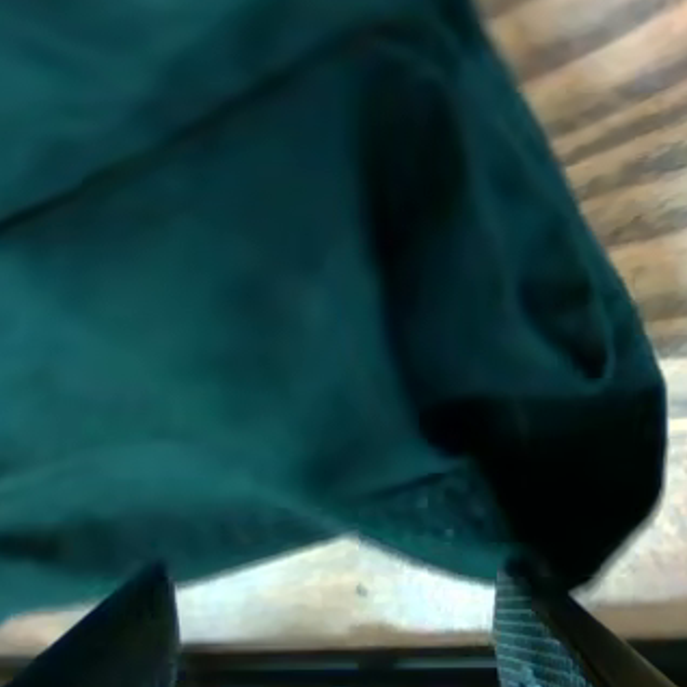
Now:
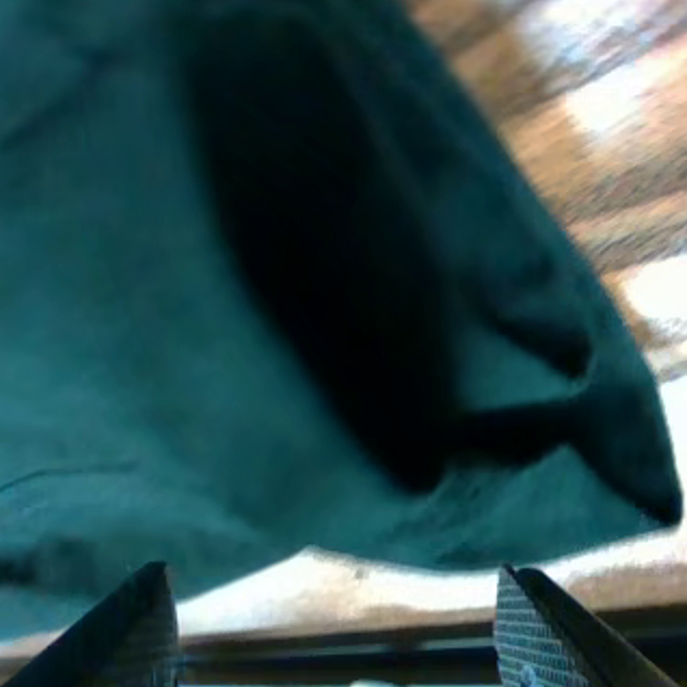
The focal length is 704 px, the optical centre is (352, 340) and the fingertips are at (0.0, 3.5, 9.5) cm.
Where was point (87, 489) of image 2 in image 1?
[130, 468]
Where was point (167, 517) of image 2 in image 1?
[201, 499]
